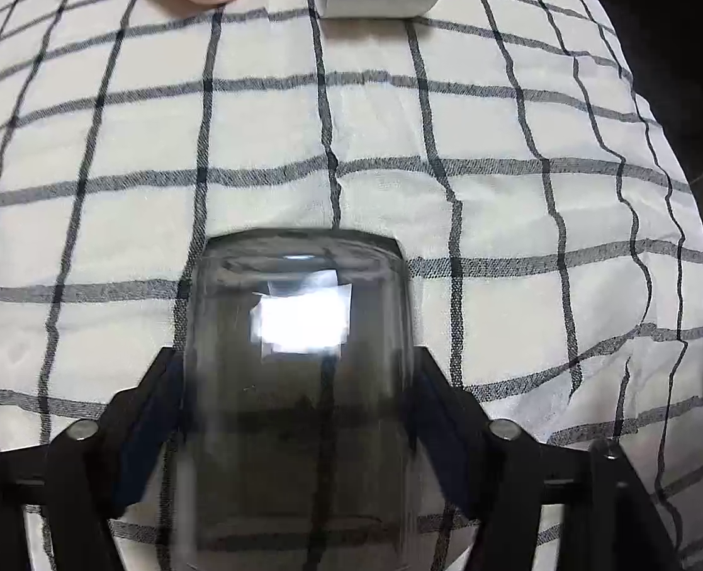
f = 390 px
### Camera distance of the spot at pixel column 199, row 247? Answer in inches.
Approx. 5.8 inches.

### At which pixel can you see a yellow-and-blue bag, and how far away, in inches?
No yellow-and-blue bag in this image.

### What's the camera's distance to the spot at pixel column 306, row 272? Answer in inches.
Approx. 3.9 inches.

